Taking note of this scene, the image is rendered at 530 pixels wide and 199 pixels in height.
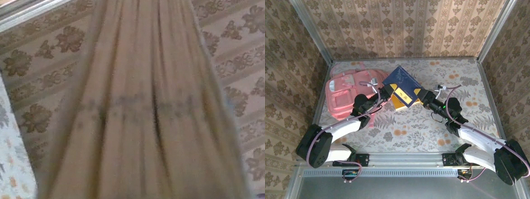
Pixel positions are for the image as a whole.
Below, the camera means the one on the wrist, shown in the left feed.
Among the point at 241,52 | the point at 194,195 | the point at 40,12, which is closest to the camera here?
the point at 194,195

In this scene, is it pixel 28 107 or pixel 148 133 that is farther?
pixel 28 107

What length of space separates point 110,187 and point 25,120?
0.779 meters

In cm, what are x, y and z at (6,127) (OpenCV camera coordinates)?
(-24.0, 5.2, 68.6)

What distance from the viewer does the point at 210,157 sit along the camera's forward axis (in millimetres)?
60

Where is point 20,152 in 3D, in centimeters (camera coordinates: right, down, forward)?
(-21.7, 10.2, 69.8)

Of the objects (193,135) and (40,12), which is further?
(40,12)

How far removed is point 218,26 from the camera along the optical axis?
0.772 m

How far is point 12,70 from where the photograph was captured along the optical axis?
32.52 inches

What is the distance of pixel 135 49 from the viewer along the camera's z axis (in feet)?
0.229

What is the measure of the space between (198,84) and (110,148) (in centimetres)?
2.0

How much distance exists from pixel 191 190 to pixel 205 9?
2.534 feet

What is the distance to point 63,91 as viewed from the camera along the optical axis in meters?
0.799

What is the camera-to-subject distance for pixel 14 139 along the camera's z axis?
2.283 feet

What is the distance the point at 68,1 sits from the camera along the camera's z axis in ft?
2.721

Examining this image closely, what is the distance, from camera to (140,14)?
0.241 feet

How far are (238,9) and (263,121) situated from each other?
25.4 centimetres

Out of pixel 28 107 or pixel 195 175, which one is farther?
pixel 28 107

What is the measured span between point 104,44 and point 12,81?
0.798m

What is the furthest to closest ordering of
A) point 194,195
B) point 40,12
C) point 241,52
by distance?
1. point 40,12
2. point 241,52
3. point 194,195

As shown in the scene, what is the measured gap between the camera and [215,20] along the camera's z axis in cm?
77.5

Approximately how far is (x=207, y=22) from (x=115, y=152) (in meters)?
0.758

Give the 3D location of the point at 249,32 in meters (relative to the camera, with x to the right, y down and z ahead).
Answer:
(0.258, -0.147, 0.761)
